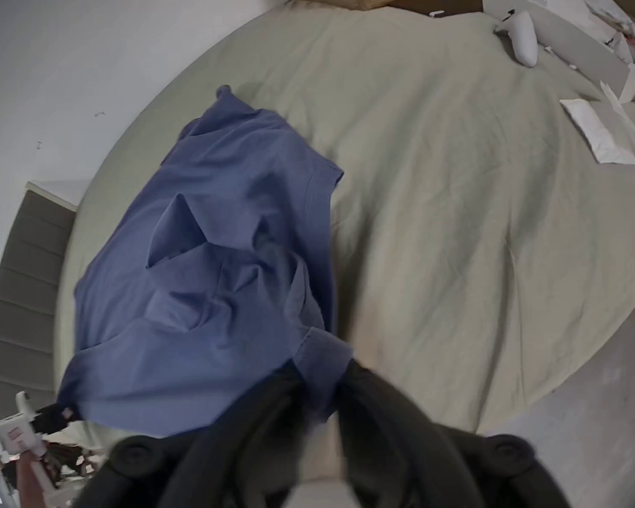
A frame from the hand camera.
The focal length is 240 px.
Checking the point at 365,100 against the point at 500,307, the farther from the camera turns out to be the point at 365,100.
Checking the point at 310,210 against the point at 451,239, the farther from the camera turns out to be the point at 310,210.
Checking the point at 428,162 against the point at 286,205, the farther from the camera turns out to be the point at 286,205.
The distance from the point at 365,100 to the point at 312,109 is 61mm.
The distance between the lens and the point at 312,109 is 242mm.
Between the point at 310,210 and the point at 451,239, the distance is 108mm.
